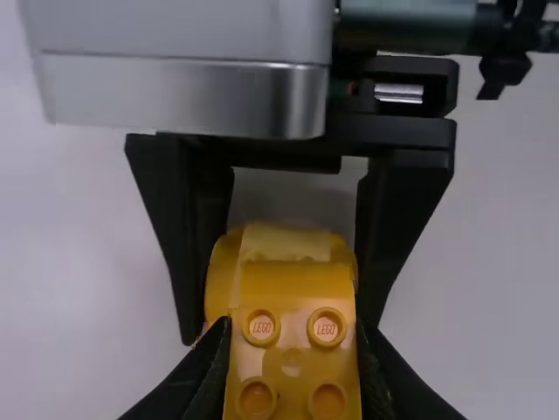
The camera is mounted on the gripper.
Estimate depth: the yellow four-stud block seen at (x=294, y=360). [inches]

3.3

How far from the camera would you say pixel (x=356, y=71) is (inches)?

3.8

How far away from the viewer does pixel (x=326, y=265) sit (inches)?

4.0

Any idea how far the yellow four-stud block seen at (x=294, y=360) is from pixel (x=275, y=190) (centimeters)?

10.8

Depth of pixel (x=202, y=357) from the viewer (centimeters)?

6.9

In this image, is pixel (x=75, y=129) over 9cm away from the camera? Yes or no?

yes

